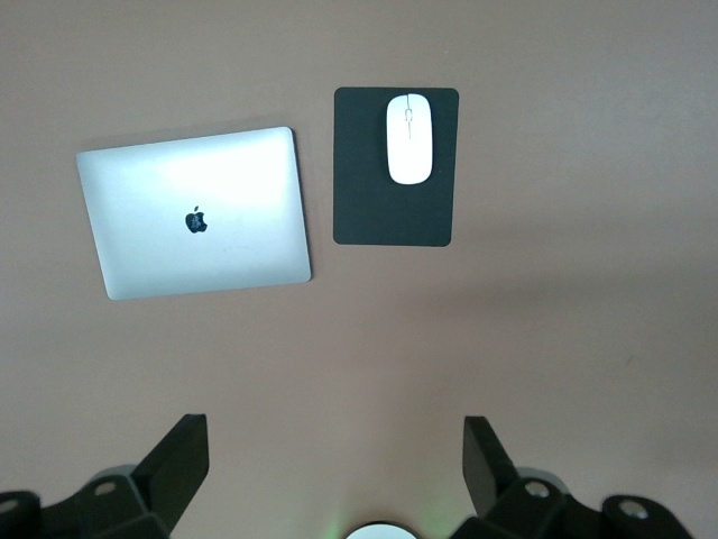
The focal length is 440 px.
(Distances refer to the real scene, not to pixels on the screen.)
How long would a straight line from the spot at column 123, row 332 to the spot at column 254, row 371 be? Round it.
Around 0.20 meters

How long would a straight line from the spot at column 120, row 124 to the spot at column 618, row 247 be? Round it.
Around 0.71 meters

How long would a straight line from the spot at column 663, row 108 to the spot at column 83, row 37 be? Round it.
Around 0.77 meters

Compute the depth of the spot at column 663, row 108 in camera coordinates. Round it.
Around 0.56 meters

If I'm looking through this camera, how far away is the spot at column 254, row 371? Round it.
Around 0.66 meters

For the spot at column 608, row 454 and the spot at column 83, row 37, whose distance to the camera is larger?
The spot at column 608, row 454

